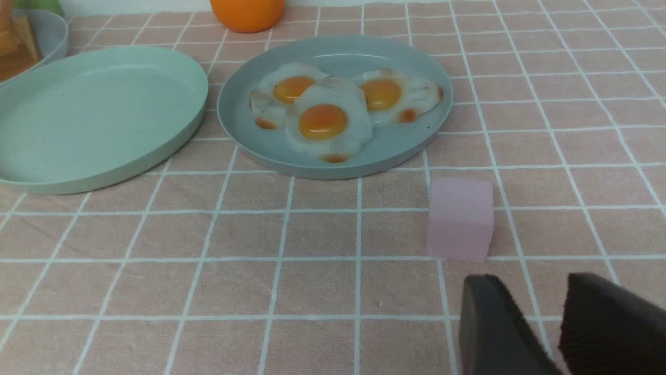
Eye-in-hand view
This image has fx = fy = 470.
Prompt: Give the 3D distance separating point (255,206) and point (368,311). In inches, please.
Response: 4.4 inches

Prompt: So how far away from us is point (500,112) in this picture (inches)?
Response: 14.9 inches

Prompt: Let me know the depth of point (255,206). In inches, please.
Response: 12.6 inches

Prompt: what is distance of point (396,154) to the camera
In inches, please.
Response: 12.7 inches

